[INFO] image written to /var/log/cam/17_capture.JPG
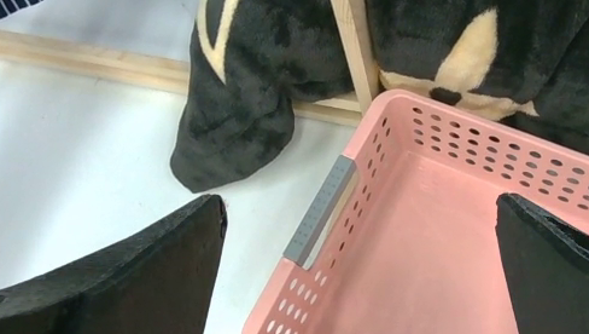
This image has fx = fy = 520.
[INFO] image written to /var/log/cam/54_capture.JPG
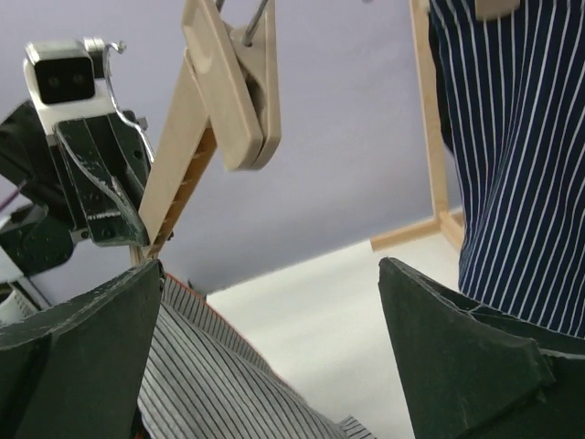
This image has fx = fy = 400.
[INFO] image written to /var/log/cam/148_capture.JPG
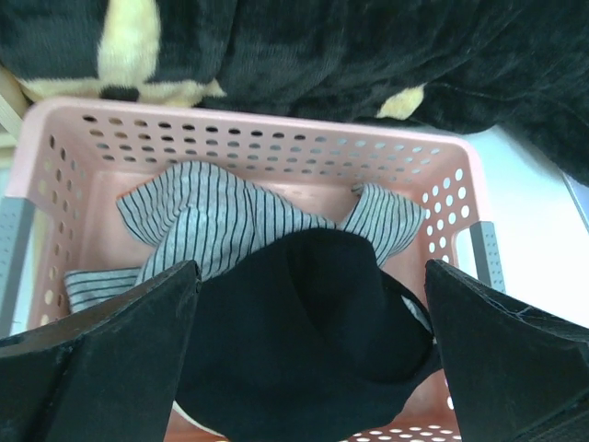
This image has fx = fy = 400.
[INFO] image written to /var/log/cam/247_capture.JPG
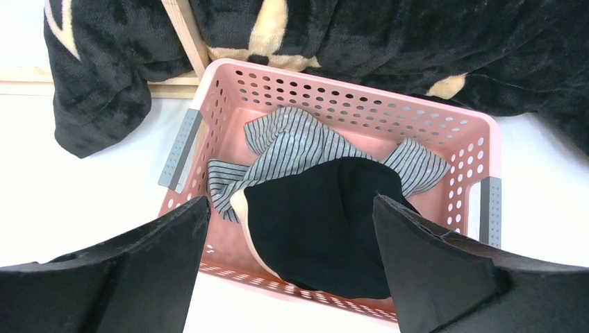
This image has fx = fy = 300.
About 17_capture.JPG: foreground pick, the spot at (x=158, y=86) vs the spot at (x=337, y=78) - The spot at (x=337, y=78).
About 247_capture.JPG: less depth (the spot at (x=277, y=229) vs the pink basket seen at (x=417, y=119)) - The spot at (x=277, y=229).
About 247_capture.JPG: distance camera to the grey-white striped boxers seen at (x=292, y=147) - 29.6 cm.
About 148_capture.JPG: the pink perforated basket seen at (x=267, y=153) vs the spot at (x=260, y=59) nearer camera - The spot at (x=260, y=59).
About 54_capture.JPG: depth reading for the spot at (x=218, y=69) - 11.0 cm.
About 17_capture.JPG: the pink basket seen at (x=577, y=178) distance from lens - 33.5 cm.
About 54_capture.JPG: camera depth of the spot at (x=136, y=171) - 28.9 cm.
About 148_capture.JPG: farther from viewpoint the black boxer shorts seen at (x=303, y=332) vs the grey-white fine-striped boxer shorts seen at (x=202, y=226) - The grey-white fine-striped boxer shorts.
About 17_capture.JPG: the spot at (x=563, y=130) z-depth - 34.5 cm.
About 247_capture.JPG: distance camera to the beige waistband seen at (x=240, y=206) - 30.3 cm.
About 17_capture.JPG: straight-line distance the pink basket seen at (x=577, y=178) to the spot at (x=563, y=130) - 3.6 cm.
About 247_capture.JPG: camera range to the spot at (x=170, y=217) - 11.1 cm.
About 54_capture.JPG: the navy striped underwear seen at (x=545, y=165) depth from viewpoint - 23.6 cm.
